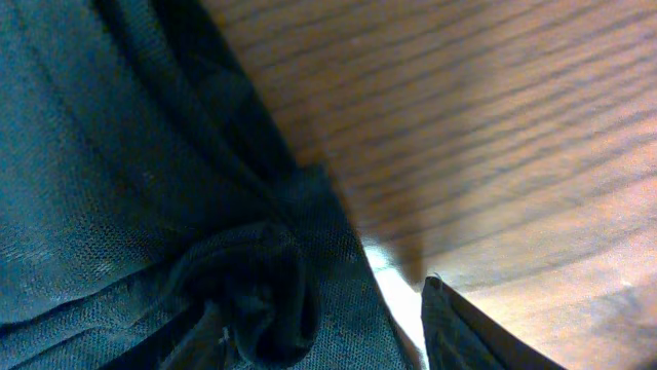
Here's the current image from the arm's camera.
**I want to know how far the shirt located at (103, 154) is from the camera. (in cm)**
around 7.9cm

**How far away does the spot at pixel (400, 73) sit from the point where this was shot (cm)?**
around 8.2cm

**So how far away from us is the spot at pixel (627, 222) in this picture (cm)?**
around 9.5cm

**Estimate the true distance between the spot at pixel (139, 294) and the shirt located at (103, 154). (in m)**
around 0.037m

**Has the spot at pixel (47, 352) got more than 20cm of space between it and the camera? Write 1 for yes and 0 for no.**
0

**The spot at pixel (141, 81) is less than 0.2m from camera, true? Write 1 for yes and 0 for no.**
1

